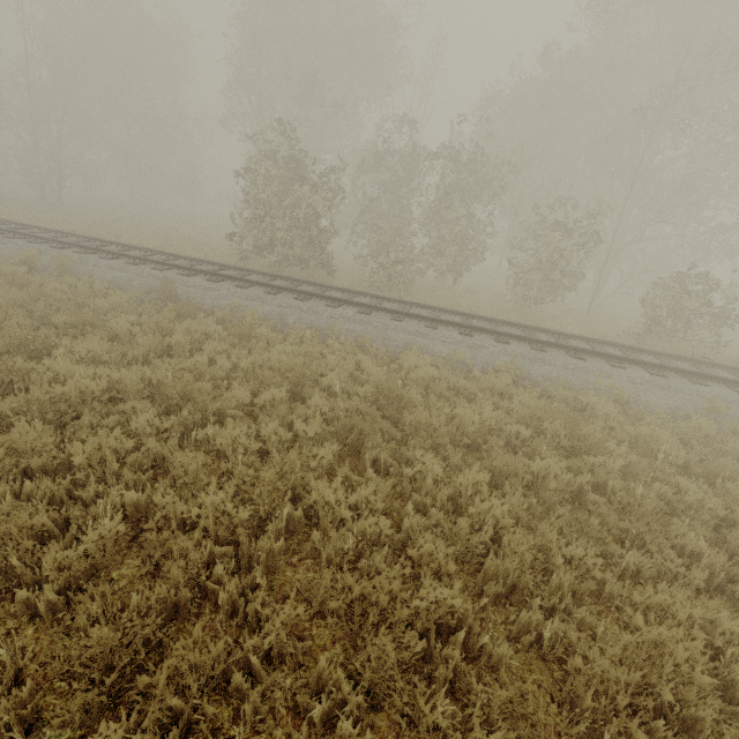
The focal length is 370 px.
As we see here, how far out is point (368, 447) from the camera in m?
5.41

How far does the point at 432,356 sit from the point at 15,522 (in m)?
7.75

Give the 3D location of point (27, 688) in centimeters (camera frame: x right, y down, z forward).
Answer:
(-227, 212, 245)

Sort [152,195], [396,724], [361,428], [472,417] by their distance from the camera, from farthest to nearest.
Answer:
1. [152,195]
2. [472,417]
3. [361,428]
4. [396,724]

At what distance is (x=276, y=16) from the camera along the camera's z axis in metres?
21.0

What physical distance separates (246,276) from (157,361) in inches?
259

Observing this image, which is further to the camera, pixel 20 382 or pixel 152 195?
pixel 152 195

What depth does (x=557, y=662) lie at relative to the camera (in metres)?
3.37

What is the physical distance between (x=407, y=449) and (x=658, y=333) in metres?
13.5

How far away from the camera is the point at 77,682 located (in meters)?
2.61

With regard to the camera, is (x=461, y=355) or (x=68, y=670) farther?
(x=461, y=355)

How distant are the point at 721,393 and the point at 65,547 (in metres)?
12.8

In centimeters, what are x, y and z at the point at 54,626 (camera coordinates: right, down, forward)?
(-235, 192, 276)

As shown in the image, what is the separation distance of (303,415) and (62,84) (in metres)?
30.5

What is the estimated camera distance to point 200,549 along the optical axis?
3.38 meters

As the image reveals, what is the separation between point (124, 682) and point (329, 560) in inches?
71.1

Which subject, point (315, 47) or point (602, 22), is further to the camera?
point (315, 47)

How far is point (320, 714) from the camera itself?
2.63m

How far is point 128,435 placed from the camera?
5340 millimetres

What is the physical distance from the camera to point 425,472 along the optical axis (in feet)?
16.3

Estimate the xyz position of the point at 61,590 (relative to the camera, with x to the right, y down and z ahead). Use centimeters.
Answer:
(-264, 190, 317)

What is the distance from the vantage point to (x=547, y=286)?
53.1 feet

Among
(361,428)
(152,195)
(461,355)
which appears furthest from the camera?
(152,195)
